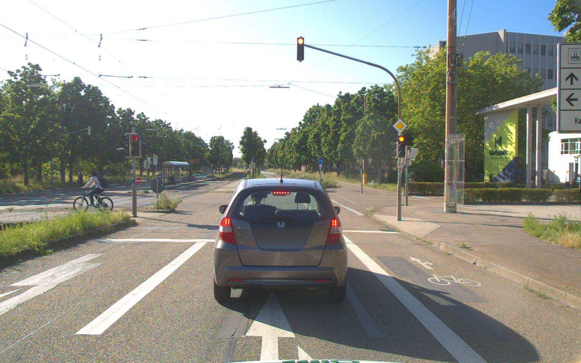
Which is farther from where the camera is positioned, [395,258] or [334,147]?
[334,147]

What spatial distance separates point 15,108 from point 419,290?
59.1m

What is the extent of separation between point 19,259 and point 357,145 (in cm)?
4850

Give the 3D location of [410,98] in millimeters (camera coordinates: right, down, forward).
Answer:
(14254, -9432, 60214)

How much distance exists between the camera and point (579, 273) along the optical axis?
7.79 m

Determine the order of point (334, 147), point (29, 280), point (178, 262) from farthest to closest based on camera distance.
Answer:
point (334, 147), point (178, 262), point (29, 280)

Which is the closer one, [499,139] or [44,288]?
[44,288]

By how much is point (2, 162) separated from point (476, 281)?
61704 millimetres

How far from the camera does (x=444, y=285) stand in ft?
24.0

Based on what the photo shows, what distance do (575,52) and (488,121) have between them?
44819mm

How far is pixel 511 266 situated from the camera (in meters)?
8.40

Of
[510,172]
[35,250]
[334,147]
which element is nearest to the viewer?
[35,250]

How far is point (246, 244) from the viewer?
18.7 ft

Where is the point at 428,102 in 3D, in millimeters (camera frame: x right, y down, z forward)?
(14891, -8148, 54850)

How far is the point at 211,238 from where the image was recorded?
489 inches

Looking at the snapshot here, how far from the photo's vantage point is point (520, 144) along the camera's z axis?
52.2 metres

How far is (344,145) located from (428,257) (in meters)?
56.5

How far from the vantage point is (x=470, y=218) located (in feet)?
61.6

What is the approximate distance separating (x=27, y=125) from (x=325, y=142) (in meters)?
41.2

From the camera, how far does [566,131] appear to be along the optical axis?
10218 mm

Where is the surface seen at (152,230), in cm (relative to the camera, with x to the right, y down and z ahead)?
(-420, 147, 1436)

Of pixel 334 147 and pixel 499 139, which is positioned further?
pixel 334 147

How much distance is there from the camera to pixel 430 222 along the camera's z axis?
17655 mm
